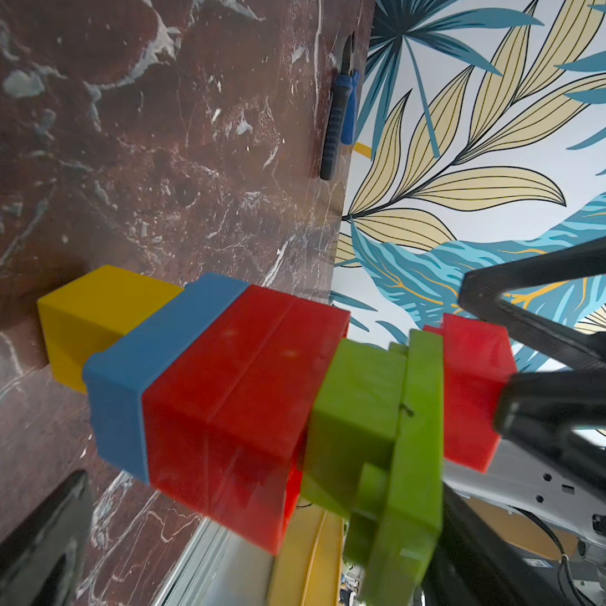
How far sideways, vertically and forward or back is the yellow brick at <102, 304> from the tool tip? 4.9 centimetres left, 2.3 centimetres up and 4.4 centimetres forward.
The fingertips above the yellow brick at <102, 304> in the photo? No.
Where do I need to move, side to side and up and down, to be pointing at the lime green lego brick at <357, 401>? The move is 2.6 centimetres right and 2.1 centimetres up.
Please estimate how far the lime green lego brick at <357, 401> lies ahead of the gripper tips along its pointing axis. About 0.5 centimetres.
